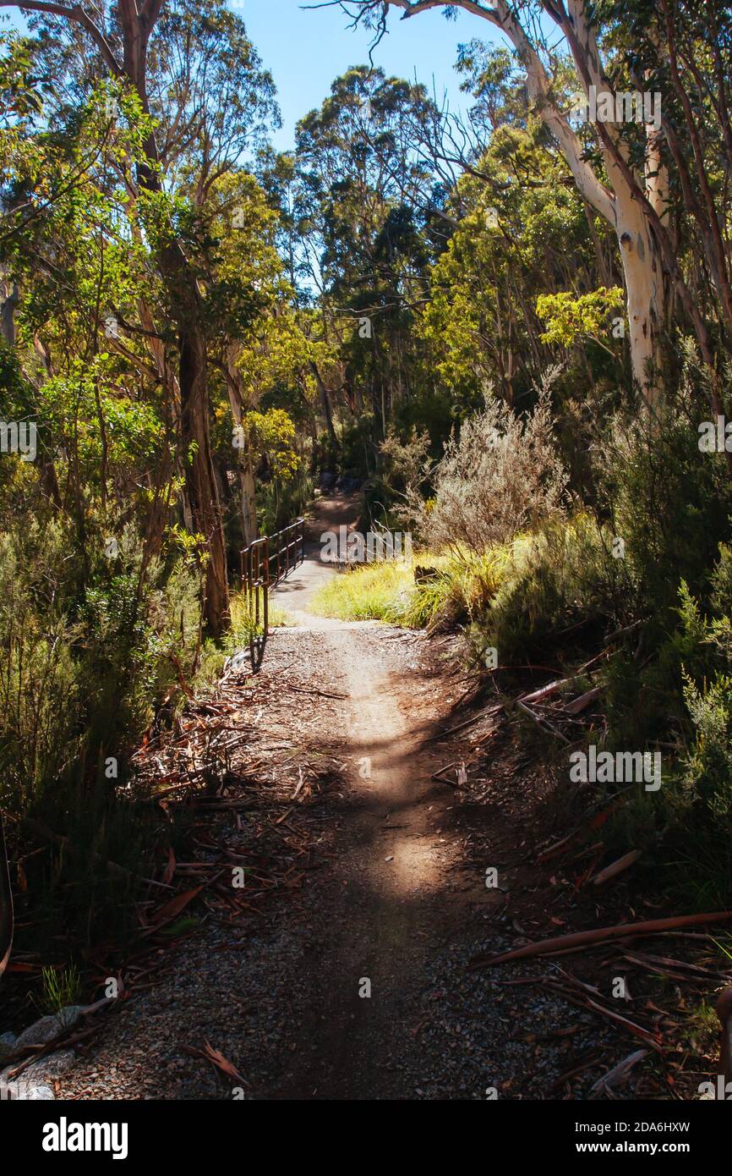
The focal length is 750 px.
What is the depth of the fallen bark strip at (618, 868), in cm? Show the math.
Edge pixels: (593, 884), (640, 852)
Actual size ≈ 25.2 cm
Size in pixels = sqrt((640 - 593)^2 + (884 - 852)^2) = 57 px
Distance = focal length * actual size / size in pixels = 750 * 25.2 / 57 = 331.6 cm
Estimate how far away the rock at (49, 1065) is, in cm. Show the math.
Edge pixels: (28, 1085), (74, 1054)
Actual size ≈ 19.9 cm
Size in pixels = sqrt((74 - 28)^2 + (1085 - 1054)^2) = 55 px
Distance = focal length * actual size / size in pixels = 750 * 19.9 / 55 = 271.4 cm
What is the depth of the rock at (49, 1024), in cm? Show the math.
Edge pixels: (14, 1045), (84, 1010)
Actual size ≈ 30.4 cm
Size in pixels = sqrt((84 - 14)^2 + (1045 - 1010)^2) = 78 px
Distance = focal length * actual size / size in pixels = 750 * 30.4 / 78 = 292.3 cm
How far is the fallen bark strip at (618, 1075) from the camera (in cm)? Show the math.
Edge pixels: (593, 1097), (644, 1049)
Actual size ≈ 22.2 cm
Size in pixels = sqrt((644 - 593)^2 + (1097 - 1049)^2) = 70 px
Distance = focal length * actual size / size in pixels = 750 * 22.2 / 70 = 237.9 cm
